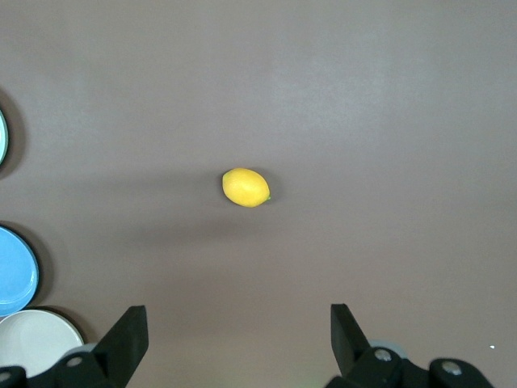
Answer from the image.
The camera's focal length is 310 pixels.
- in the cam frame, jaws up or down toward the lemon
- up
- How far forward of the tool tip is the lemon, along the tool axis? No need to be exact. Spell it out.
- fifteen inches
